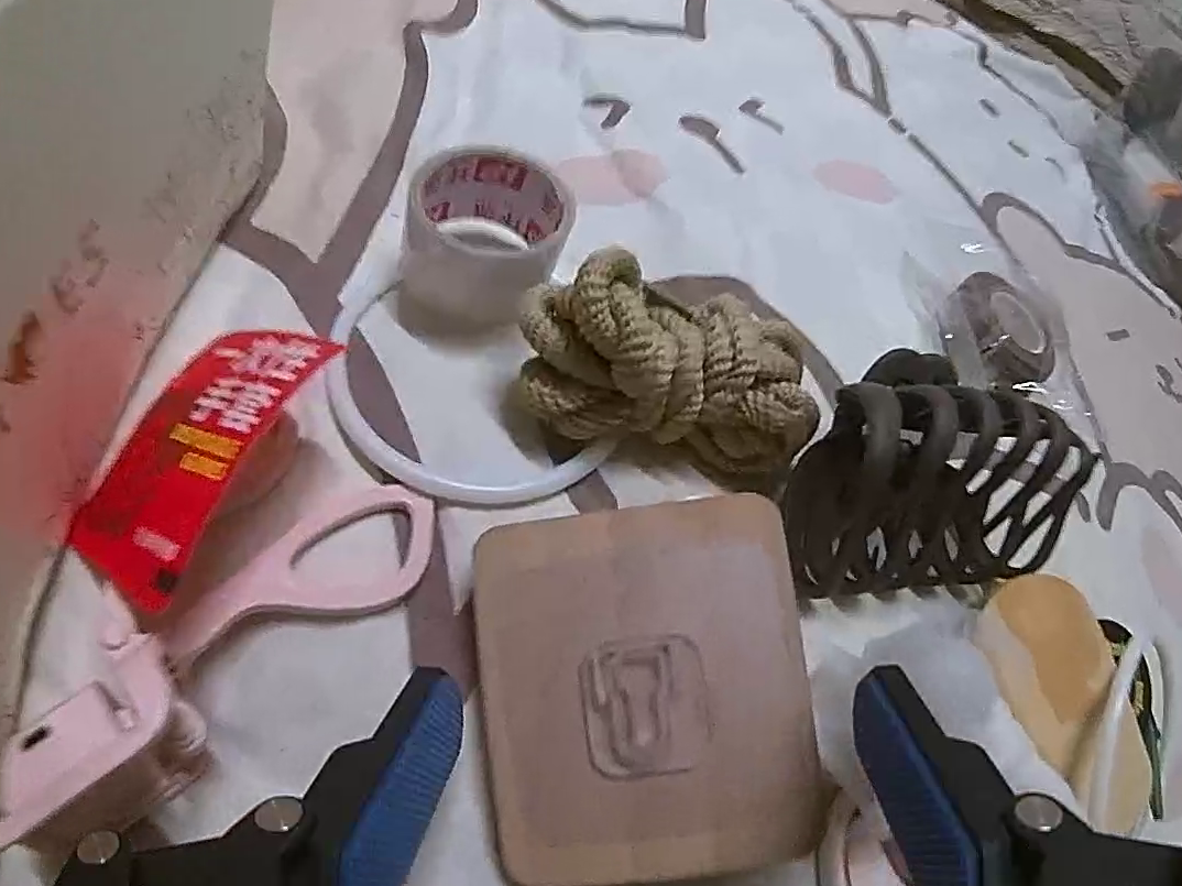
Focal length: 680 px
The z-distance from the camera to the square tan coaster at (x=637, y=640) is 5.0 inches.
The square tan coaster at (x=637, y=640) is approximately 2.5 inches in width.
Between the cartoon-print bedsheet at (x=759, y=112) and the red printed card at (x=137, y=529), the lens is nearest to the red printed card.
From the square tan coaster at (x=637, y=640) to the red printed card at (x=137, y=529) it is 4.0 inches.
